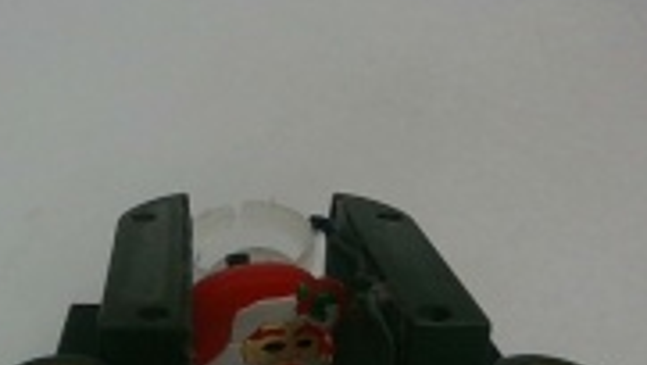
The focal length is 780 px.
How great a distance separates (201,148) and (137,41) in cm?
4.4

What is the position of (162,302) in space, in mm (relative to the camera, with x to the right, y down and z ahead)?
(-16, 12, 77)

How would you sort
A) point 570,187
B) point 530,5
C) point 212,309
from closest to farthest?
point 212,309 → point 570,187 → point 530,5

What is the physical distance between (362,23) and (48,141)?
98 mm

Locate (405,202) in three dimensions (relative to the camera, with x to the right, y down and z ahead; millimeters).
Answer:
(20, 5, 203)

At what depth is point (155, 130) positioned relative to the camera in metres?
0.21

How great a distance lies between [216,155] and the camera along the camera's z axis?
20.4 cm

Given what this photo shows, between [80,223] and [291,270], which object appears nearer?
[291,270]

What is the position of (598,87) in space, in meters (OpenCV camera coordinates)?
(0.074, -0.025, 0.232)

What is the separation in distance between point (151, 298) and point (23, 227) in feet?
0.40

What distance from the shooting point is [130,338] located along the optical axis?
0.07 metres

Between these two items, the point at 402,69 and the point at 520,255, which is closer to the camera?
the point at 520,255

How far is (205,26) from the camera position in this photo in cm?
23.1

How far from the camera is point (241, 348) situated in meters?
0.09

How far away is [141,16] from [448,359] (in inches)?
7.31

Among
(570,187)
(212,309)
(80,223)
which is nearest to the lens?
(212,309)

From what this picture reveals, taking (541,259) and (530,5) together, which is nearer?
(541,259)

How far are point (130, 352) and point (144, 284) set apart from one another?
10 mm

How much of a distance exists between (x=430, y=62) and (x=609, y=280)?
3.03 inches

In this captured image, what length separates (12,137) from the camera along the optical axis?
0.657 feet

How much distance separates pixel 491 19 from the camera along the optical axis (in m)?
0.24

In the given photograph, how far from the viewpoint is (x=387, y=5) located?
0.24 m

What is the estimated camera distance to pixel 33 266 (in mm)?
179
